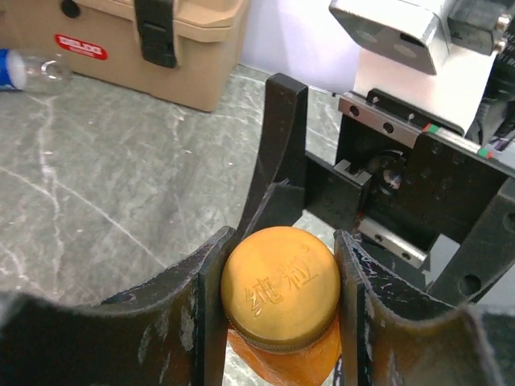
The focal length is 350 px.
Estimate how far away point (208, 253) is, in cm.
10.9
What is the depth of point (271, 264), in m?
0.11
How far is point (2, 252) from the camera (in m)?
0.39
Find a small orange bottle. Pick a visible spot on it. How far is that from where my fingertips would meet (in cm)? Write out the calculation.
Where the fingertips would meet: at (288, 236), depth ≈ 14.9 cm
Small orange bottle: at (281, 281), depth ≈ 11.1 cm
Ahead = object depth - fingertip depth = 11.1 - 14.9 = -3.8 cm
Right of the fingertips ≈ -0.1 cm
Down from the fingertips ≈ 1.0 cm
Distance = sqrt(ahead^2 + right^2 + down^2) = sqrt((-3.8)^2 + (-0.1)^2 + 1.0^2) = 3.9 cm
